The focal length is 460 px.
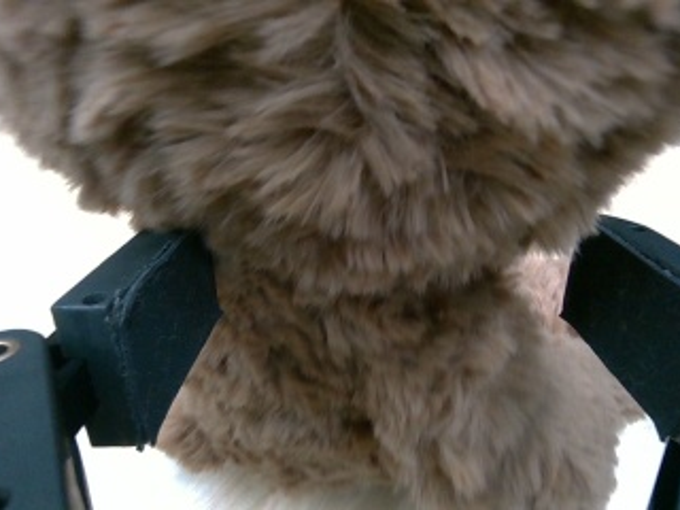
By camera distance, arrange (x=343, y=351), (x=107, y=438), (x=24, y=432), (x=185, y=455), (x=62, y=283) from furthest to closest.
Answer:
1. (x=62, y=283)
2. (x=185, y=455)
3. (x=343, y=351)
4. (x=107, y=438)
5. (x=24, y=432)

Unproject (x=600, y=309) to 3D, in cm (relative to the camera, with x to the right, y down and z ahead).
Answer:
(5.2, 1.1, 9.0)

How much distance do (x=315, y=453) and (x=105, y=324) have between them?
72 millimetres

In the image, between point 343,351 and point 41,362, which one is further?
point 343,351

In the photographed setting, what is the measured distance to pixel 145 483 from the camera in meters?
0.196

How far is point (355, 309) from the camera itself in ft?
0.302

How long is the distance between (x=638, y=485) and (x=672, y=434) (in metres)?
0.151

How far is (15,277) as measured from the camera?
0.265 metres

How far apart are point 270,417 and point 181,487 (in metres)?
0.106

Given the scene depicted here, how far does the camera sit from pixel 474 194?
7.4 cm

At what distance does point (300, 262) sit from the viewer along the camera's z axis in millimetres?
85

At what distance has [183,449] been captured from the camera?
171mm

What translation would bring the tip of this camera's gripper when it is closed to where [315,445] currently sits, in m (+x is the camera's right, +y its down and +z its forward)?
(-0.016, 0.053, 0.011)

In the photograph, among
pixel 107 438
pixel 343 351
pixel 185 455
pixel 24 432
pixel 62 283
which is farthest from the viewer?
pixel 62 283

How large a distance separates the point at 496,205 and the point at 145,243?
6.3 cm

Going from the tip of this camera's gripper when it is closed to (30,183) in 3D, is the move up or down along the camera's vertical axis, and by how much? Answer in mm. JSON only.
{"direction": "up", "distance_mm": 42}

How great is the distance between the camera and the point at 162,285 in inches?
3.14

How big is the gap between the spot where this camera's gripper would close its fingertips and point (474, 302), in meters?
0.027

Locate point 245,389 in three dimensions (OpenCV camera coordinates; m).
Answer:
(-0.023, 0.033, 0.115)

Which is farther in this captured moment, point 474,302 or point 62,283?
point 62,283

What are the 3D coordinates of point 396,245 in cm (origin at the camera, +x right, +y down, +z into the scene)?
(1.0, -0.2, 7.9)

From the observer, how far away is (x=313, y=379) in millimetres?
105

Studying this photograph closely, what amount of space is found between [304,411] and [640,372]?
73 millimetres

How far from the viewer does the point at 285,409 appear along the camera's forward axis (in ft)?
0.376

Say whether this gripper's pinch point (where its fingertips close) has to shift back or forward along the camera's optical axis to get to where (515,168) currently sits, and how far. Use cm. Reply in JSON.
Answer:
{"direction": "back", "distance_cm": 3.7}

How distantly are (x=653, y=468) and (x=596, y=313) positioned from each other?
0.497 ft

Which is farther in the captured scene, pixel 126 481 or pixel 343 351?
pixel 126 481
